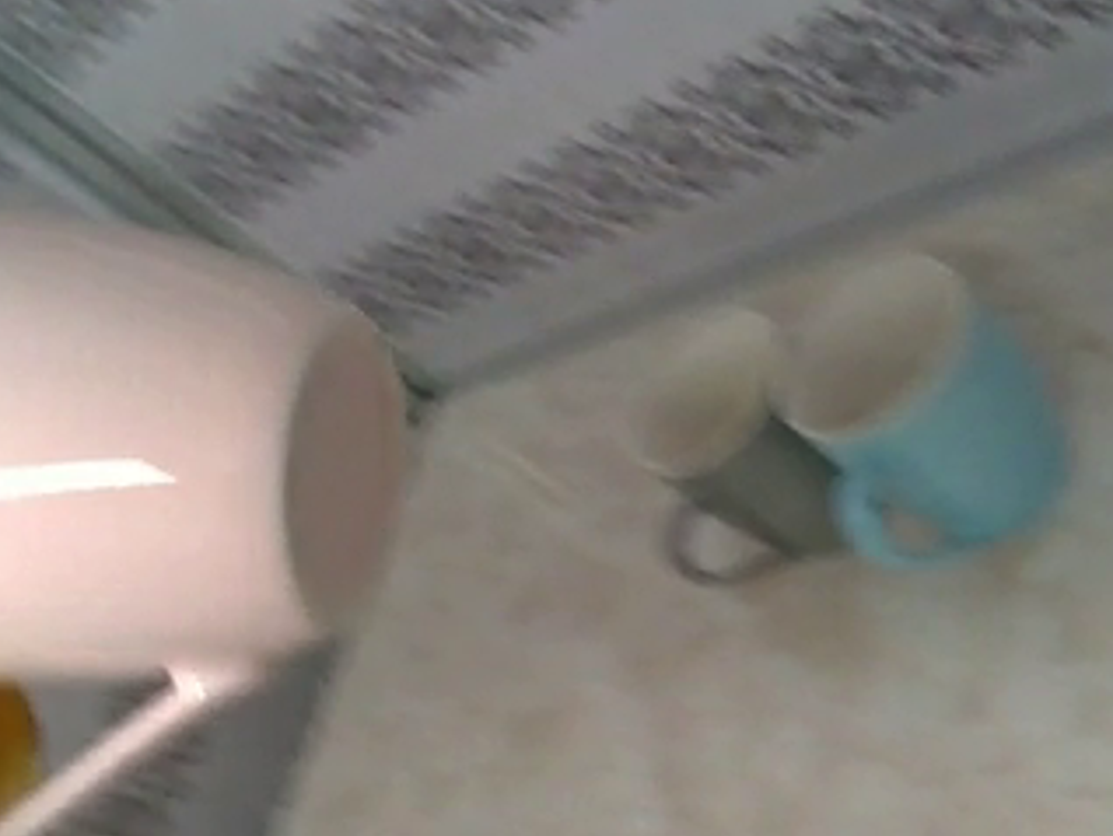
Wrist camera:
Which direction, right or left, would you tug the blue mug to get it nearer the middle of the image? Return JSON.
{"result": "left"}
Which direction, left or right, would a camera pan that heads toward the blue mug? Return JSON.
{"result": "right"}
